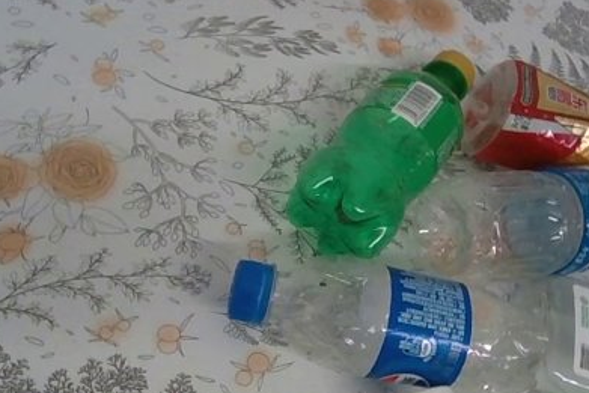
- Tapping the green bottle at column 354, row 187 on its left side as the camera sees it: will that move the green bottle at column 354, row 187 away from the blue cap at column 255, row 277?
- Yes
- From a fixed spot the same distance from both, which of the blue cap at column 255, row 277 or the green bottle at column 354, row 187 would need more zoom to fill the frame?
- The blue cap
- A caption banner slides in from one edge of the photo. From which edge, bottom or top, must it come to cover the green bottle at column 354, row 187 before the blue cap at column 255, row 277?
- Top
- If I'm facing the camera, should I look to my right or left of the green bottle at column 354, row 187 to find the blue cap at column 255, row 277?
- Right
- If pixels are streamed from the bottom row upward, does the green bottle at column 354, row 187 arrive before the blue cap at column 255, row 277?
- No
